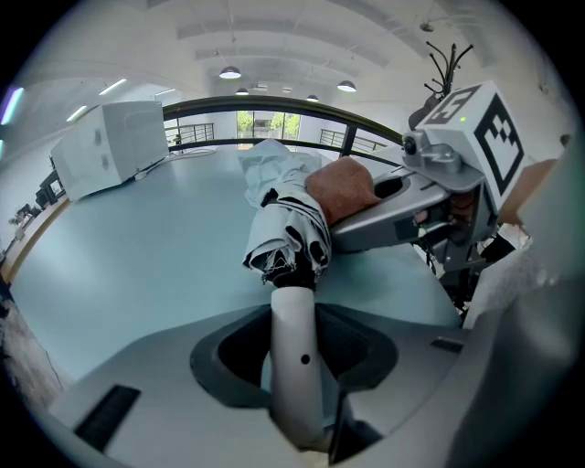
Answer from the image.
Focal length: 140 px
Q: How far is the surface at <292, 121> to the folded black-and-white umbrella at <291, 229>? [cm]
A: 642.9cm.
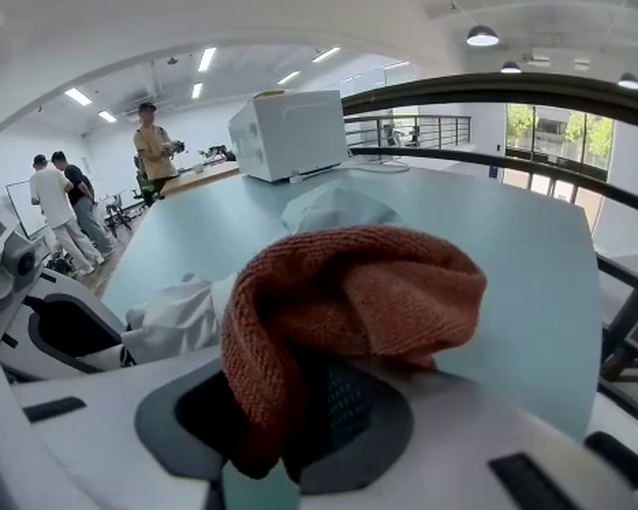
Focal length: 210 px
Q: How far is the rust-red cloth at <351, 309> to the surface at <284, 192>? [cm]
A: 49.7cm.
